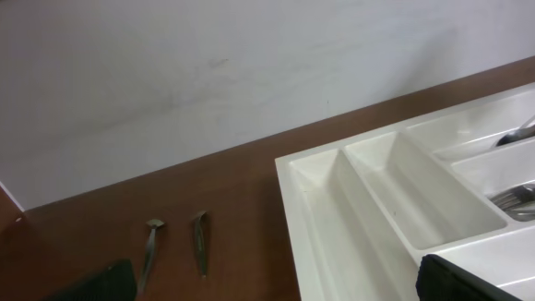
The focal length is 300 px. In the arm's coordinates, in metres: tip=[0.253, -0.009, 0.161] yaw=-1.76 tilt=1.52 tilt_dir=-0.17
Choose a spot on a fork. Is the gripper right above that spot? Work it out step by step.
Fork: pixel (527, 193)
Spot straight below the gripper: below the image
Gap right in the image ≈ 0.217 m
Gap up in the image ≈ 0.182 m
Image right, in the arm's axes = (cos(yaw), sin(yaw)) = (cos(-1.76), sin(-1.76)) = (-0.188, -0.982)
Image up, in the arm's axes = (-sin(yaw), cos(yaw)) = (0.982, -0.188)
Move = gap right × image right + gap up × image up = 0.217 × (-0.188, -0.982) + 0.182 × (0.982, -0.188) = (0.138, -0.247) m
Target = tip + move = (0.253, -0.009) + (0.138, -0.247) = (0.391, -0.256) m
Length of the move = √(0.138² + (-0.247)²) = 0.283 m
Lined up (within 0.02 m)? 0.283 ≥ 0.02, so no
